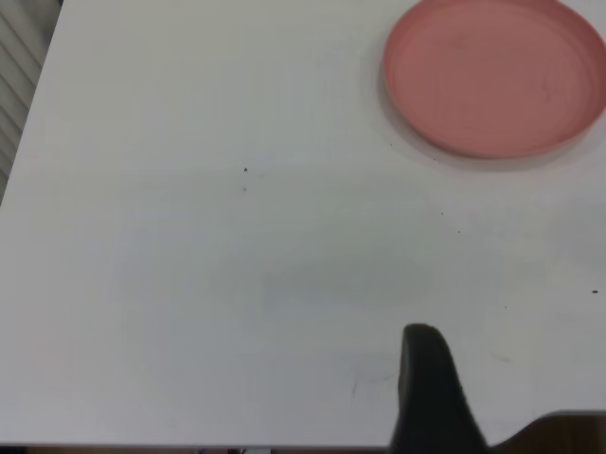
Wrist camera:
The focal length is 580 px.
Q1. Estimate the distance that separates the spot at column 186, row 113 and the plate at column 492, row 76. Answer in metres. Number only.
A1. 0.285

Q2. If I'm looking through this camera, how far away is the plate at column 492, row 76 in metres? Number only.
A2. 0.537

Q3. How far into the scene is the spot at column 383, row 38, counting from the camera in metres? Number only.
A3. 0.566

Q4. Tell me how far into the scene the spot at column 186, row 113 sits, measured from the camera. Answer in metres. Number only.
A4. 0.538

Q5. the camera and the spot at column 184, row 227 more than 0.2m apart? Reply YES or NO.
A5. YES

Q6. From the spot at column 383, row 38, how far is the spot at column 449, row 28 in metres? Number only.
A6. 0.064

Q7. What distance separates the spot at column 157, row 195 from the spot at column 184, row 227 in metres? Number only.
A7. 0.041

